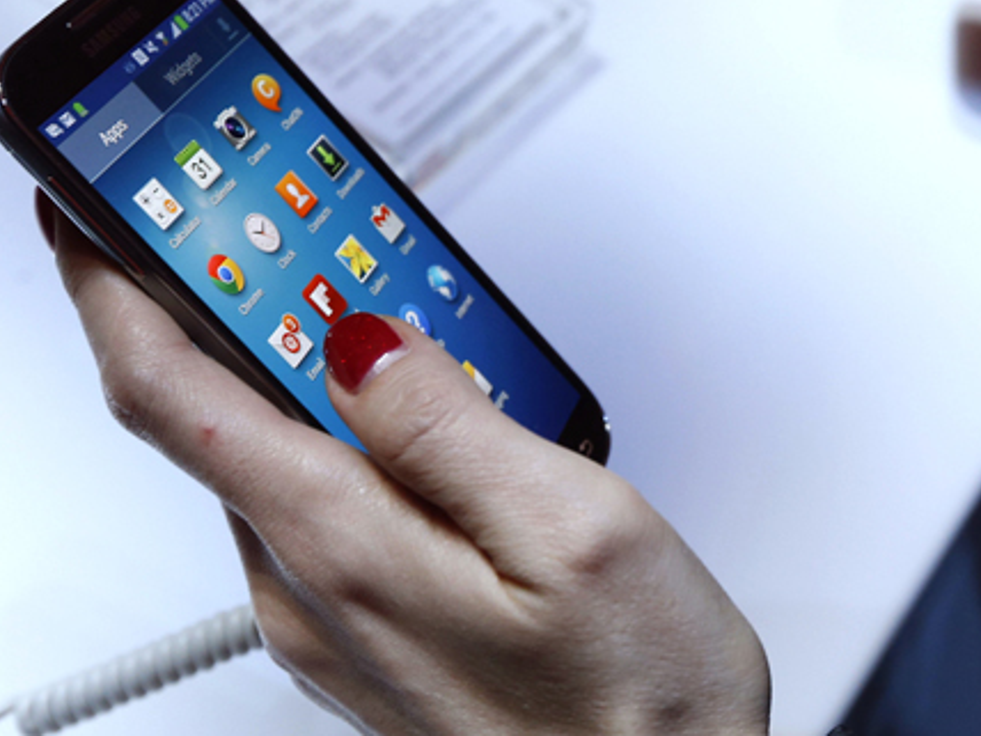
Longest visible extent of the black smartphone at (250, 198) in mm?
~139 millimetres.
